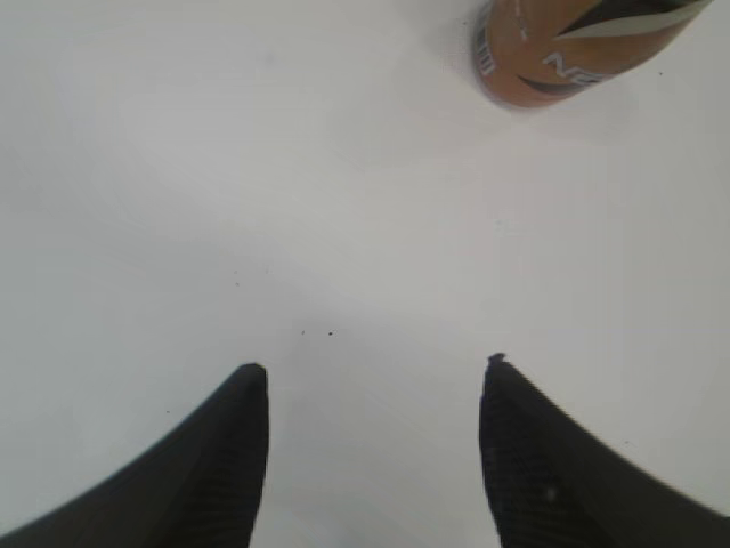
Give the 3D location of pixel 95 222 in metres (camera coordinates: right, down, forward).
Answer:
(-0.116, -0.015, 0.242)

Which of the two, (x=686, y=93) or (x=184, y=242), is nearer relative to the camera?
(x=184, y=242)

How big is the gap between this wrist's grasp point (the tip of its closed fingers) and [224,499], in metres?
0.041

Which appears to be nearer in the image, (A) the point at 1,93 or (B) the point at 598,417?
(A) the point at 1,93

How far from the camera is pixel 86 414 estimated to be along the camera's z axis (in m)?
0.245

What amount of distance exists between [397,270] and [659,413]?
0.529 feet

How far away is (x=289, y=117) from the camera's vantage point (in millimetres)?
254

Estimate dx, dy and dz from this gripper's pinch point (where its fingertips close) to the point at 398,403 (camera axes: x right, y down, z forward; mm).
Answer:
(14, 39, 150)

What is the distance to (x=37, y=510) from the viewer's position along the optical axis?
9.60 inches

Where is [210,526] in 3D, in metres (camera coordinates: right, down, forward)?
(-0.022, 0.039, 0.081)

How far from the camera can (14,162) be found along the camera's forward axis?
23.5cm

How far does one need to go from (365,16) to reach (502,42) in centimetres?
6.6

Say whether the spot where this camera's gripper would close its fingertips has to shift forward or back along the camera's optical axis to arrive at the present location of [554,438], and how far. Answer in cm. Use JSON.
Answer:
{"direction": "back", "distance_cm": 3.3}

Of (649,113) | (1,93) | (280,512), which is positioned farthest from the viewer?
(649,113)

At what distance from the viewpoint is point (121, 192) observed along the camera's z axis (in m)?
0.243

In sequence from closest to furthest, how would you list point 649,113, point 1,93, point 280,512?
point 1,93, point 280,512, point 649,113

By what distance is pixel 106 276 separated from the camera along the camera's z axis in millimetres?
244

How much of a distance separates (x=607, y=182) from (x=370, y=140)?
12.3cm

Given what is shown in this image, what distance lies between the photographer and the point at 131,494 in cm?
7.2

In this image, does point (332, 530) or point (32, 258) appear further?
point (332, 530)

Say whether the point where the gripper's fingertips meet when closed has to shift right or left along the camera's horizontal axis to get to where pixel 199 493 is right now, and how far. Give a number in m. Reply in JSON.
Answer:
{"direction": "left", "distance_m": 0.024}

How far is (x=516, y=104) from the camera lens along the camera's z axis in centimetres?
25.9

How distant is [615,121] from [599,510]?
0.837 feet

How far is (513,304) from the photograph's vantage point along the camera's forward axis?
0.916 ft

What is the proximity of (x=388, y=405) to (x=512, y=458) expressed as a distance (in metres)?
0.176

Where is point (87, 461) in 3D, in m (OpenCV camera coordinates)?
(-0.121, 0.089, 0.247)

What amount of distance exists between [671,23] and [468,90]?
104mm
